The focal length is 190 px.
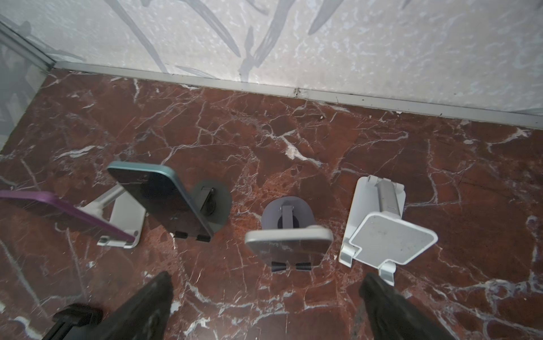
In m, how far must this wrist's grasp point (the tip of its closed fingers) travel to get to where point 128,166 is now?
0.159

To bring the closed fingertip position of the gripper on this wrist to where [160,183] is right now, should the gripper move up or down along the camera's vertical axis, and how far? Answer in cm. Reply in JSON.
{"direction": "up", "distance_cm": 4.0}

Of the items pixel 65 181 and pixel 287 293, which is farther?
pixel 65 181

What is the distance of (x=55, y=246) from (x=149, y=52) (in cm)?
40.2

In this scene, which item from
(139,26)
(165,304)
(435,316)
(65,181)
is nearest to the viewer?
(165,304)

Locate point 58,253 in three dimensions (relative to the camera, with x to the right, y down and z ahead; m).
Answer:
(-0.377, 0.140, 0.350)

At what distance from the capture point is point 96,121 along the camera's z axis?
428 millimetres

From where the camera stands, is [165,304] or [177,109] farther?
[177,109]

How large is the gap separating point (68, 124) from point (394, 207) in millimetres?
657

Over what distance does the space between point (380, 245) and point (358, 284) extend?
0.247 ft

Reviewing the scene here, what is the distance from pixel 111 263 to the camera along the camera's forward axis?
32.8 cm

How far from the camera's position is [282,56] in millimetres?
336

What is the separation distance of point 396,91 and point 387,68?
52 mm

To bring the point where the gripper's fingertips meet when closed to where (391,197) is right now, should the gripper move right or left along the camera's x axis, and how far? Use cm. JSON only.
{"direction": "right", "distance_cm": 16.2}

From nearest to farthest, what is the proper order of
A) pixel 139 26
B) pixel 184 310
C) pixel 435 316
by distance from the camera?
pixel 435 316 < pixel 184 310 < pixel 139 26

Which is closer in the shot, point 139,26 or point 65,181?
point 139,26

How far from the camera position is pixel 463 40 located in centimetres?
24.2

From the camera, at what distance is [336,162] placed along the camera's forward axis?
314 millimetres

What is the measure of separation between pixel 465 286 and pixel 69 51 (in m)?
0.899

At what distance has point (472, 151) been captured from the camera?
286 mm

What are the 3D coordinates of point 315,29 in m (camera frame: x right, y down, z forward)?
(0.074, -0.194, 0.280)

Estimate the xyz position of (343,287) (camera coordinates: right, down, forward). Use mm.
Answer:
(109, 149, 263)

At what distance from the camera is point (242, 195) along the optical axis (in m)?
0.324

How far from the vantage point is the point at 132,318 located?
0.068m

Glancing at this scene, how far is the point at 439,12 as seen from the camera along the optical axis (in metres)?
0.225

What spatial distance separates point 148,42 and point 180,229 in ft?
1.194

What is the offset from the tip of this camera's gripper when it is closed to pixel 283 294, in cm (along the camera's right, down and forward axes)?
(2.8, 11.3, 17.8)
